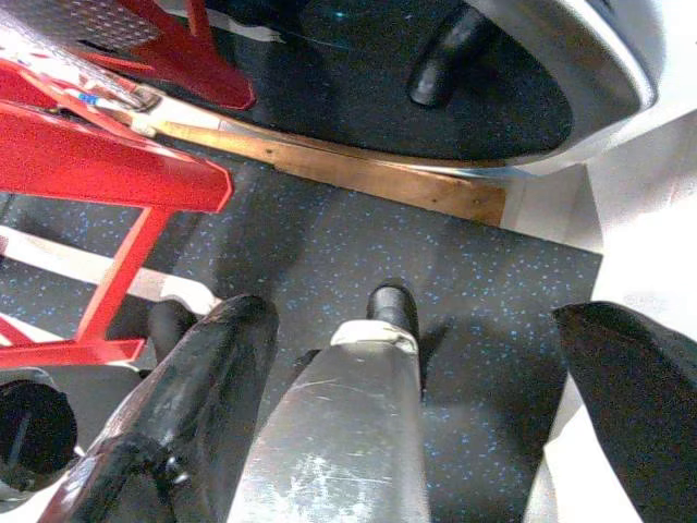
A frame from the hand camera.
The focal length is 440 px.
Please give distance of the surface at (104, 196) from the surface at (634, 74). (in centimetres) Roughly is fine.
Just about 47 centimetres.
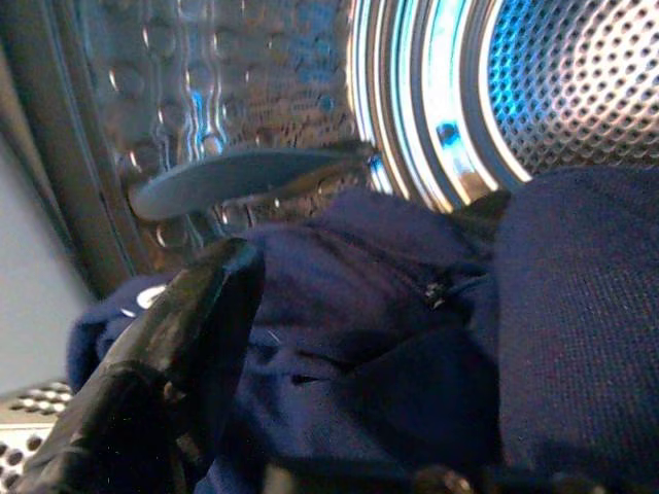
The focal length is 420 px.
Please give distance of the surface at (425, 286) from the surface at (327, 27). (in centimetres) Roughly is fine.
Just about 42 centimetres.
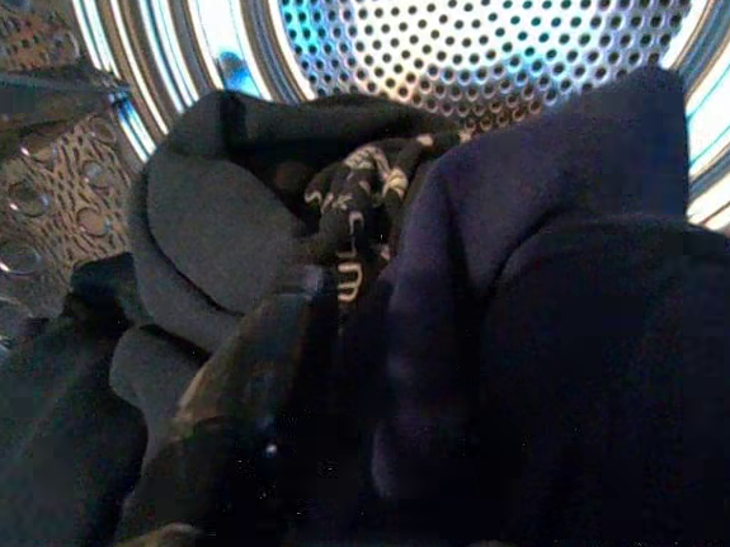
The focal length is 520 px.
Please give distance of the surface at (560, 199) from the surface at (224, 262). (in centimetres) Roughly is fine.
Just about 8 centimetres.
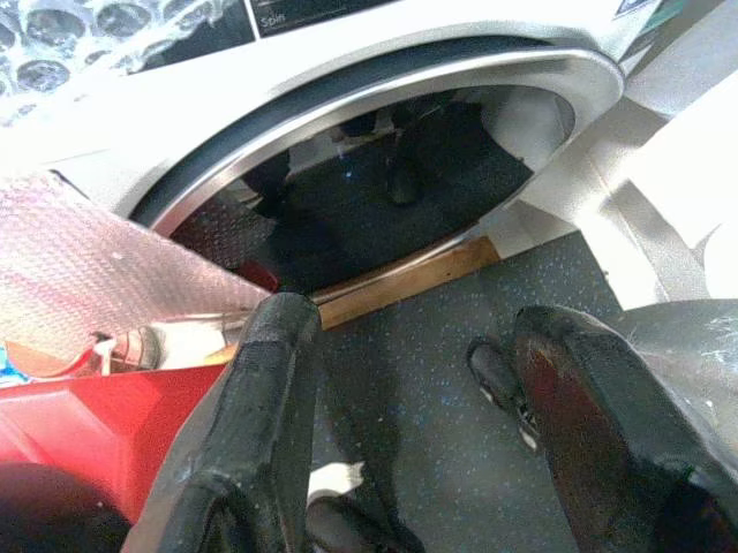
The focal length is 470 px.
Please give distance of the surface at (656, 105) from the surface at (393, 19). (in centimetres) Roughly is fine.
Just about 35 centimetres.
